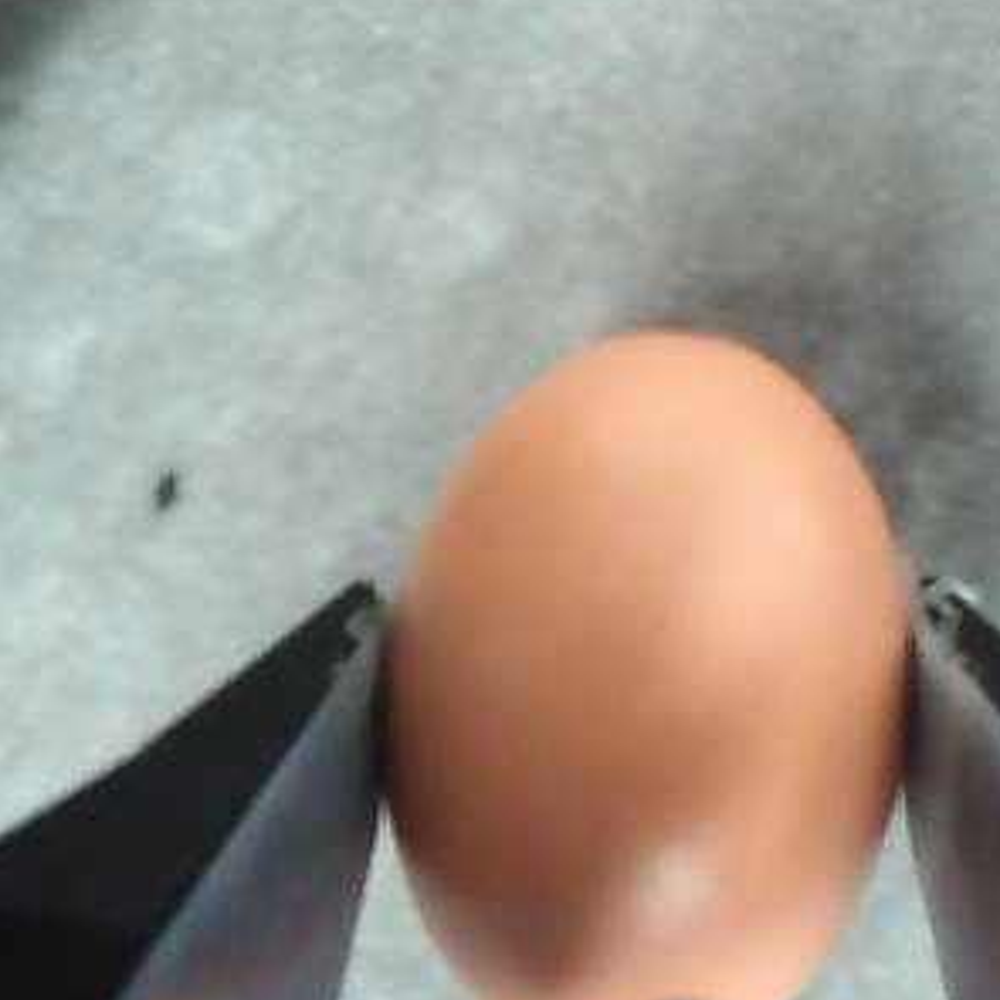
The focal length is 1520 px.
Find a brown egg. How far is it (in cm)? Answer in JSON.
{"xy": [649, 638], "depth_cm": 10.7}
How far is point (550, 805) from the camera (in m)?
0.106
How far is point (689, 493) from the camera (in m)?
0.112
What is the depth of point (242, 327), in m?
0.152
